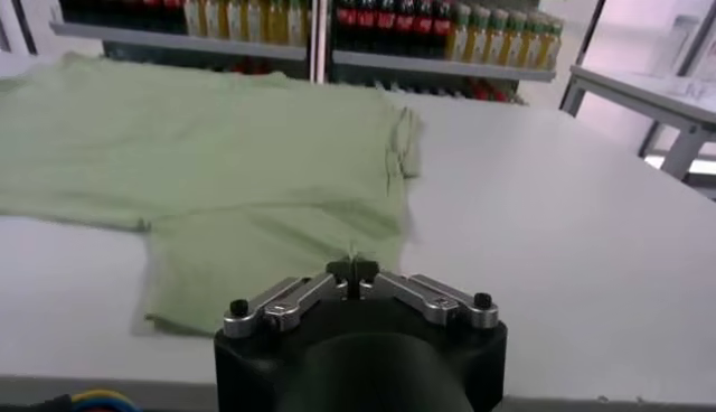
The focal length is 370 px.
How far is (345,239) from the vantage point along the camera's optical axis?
281mm

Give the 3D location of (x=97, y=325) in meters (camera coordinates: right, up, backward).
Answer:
(-0.139, -0.060, -0.194)

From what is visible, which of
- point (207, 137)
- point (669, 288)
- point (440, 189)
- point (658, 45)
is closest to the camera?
point (669, 288)

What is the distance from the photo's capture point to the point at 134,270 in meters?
0.230

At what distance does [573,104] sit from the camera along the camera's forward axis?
52.93 inches

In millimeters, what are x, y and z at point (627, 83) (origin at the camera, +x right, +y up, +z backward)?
(767, 367, -1063)

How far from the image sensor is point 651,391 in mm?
196

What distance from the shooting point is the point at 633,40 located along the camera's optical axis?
2023 millimetres

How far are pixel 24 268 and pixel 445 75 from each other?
5.596 ft

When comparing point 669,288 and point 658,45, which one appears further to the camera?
point 658,45

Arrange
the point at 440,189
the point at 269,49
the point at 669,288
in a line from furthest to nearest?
1. the point at 269,49
2. the point at 440,189
3. the point at 669,288

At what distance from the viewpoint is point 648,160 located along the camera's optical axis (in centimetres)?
236.5

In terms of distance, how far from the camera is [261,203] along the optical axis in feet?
1.005

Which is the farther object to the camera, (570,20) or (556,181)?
(570,20)

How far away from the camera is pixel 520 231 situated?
0.317 m

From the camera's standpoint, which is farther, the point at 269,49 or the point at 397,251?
the point at 269,49

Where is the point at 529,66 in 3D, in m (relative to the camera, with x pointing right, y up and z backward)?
(0.664, 0.568, -1.459)

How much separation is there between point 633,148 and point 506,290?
8.924 feet

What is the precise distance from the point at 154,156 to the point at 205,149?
4.7 centimetres

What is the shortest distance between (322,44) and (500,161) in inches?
40.20

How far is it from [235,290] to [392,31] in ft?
4.469

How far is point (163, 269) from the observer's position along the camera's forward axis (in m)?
0.230

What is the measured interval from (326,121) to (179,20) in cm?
120.4
